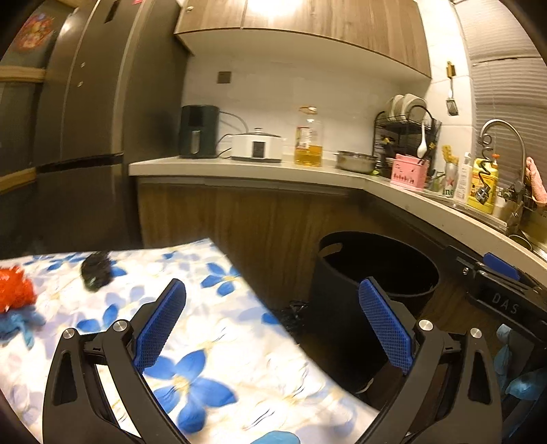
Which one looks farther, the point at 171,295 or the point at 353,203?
the point at 353,203

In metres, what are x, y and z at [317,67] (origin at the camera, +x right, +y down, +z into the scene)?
(0.295, -1.023, 1.090)

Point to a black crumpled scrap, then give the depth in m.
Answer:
(95, 269), 0.238 m

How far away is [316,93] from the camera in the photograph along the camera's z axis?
1.156 m

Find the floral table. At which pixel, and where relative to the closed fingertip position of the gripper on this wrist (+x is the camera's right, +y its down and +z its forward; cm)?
[218, 345], offset (-6.3, 11.0, 8.5)

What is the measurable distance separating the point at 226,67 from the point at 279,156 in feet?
2.435

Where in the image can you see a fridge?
[85,136]

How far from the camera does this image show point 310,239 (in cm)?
88.5

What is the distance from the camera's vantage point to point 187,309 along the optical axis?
267 millimetres

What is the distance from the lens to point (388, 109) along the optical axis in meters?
1.012

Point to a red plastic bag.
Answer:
(15,289)

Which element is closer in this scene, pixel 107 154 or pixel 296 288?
pixel 107 154

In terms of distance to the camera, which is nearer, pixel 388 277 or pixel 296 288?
pixel 388 277

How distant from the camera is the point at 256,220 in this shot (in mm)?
842

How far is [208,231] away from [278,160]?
51.2 cm

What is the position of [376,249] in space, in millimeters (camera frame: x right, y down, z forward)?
(223, 56, 411)

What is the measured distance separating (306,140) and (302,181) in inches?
15.59

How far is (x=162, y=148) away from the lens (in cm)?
99.7

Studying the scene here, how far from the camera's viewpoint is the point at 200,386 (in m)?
0.155

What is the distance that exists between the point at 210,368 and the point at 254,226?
685mm

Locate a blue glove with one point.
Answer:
(17, 323)

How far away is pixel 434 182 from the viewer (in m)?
0.897
